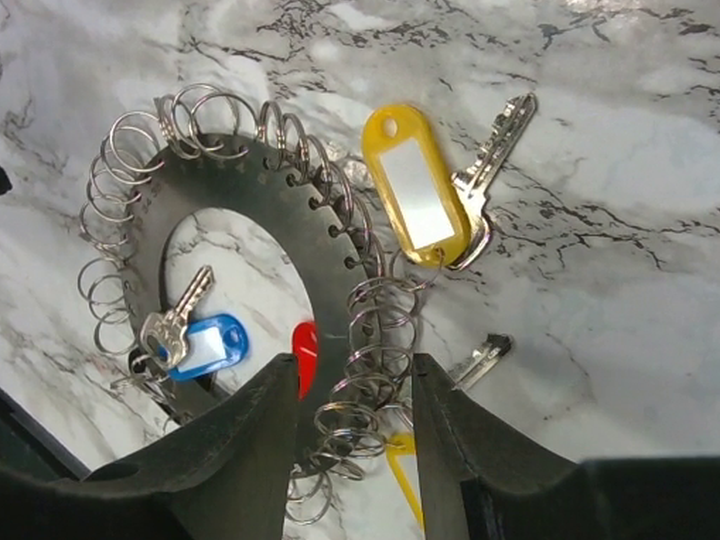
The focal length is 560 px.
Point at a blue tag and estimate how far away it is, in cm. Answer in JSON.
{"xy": [219, 344], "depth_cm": 23.1}
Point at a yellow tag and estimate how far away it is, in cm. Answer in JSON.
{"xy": [410, 175], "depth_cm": 16.2}
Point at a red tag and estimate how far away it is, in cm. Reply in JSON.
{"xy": [304, 344], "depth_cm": 20.7}
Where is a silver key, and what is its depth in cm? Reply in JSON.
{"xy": [163, 331], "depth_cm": 24.2}
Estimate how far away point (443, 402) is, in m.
0.103
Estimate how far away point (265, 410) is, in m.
0.103
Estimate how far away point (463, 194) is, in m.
0.158
